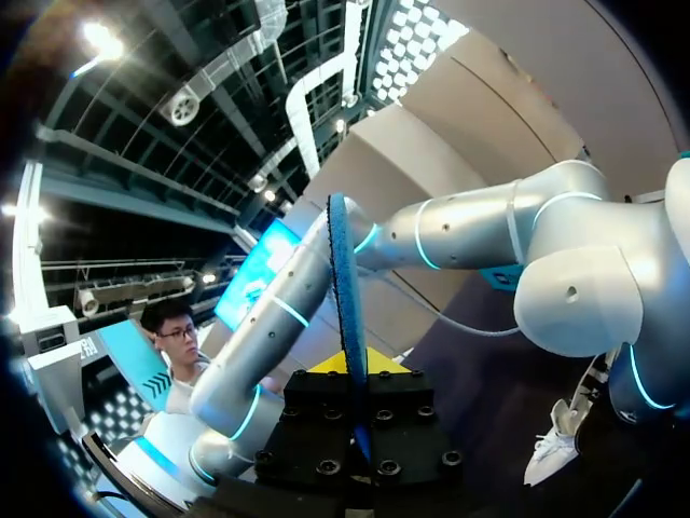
- point (421, 131) range from camera: 6 ft
- point (504, 97) camera depth: 5 ft
- distance from camera to point (286, 77): 13 ft
- distance from point (218, 144) to point (421, 131): 18 ft
- est. distance point (191, 178) to point (436, 334): 21 ft
